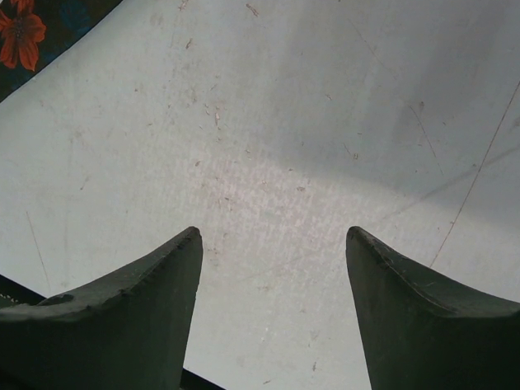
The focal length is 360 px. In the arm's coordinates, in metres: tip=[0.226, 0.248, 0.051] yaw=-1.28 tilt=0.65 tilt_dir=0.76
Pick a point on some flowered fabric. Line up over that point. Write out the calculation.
Flowered fabric: pixel (36, 23)
Spot straight below the gripper: (300, 201)
Gap right in the picture ~ -0.143 m
Gap up in the picture ~ 0.093 m
Picture right, in the arm's axes = (cos(yaw), sin(yaw)) = (cos(-1.28), sin(-1.28)) = (0.287, -0.958)
Picture up, in the arm's axes = (-sin(yaw), cos(yaw)) = (0.958, 0.287)
Move = gap right * picture right + gap up * picture up = -0.143 * (0.287, -0.958) + 0.093 * (0.958, 0.287) = (0.048, 0.164) m
New position = tip + move = (0.226, 0.248) + (0.048, 0.164) = (0.274, 0.412) m
Distance to move = sqrt(0.048**2 + 0.164**2) = 0.171 m
Lined up before the move (within 0.02 m)? 0.171 >= 0.02, so no
